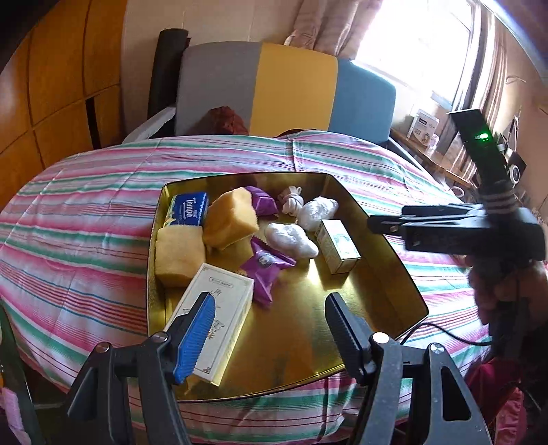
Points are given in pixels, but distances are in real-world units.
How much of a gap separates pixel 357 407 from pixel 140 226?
1.209 ft

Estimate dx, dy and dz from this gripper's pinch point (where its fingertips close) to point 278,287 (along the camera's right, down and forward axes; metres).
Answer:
(0.011, 0.022, 0.112)

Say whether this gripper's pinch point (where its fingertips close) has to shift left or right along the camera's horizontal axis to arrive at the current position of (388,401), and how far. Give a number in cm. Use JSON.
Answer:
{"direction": "right", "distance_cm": 3.6}

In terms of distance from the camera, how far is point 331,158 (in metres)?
0.50

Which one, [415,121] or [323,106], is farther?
[415,121]

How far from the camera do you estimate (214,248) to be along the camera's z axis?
0.25 m

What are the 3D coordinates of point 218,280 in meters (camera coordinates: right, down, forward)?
(-0.044, 0.037, 0.177)

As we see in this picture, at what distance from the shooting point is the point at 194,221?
250 millimetres

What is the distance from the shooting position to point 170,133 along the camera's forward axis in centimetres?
87.5

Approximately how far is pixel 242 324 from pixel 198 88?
3.336 feet

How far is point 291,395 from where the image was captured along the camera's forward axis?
0.16m

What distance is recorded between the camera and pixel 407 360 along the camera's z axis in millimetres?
60

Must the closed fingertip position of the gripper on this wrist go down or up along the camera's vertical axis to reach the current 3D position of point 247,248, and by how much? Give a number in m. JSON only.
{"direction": "up", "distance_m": 0.023}

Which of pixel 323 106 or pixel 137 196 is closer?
pixel 137 196

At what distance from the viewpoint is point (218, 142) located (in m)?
0.47

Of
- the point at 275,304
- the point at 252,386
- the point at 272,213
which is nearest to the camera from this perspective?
the point at 252,386

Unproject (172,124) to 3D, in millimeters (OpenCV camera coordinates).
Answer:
(-479, -566, 853)

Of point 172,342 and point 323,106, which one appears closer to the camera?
point 172,342

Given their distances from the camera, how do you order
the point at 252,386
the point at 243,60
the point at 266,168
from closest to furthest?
the point at 252,386 < the point at 266,168 < the point at 243,60

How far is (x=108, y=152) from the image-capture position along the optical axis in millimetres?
428

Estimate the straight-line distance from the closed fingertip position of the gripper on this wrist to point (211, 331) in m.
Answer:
0.06

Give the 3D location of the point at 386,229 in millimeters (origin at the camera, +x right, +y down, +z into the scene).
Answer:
(102, -8, 163)

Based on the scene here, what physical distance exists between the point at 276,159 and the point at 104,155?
0.48 meters

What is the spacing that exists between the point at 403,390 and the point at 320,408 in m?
0.11

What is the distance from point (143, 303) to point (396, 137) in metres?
1.49

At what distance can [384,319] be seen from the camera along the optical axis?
22.1 cm

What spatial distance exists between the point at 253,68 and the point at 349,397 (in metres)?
1.10
